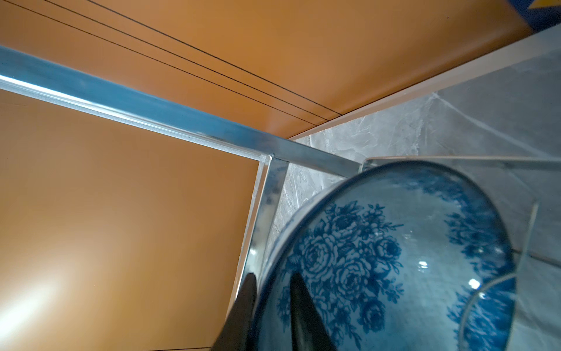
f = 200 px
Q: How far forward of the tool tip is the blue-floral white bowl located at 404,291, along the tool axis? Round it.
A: 1 centimeter
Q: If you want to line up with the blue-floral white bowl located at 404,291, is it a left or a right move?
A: Right
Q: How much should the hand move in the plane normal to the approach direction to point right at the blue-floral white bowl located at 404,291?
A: Right 7.4 cm, down 2.1 cm
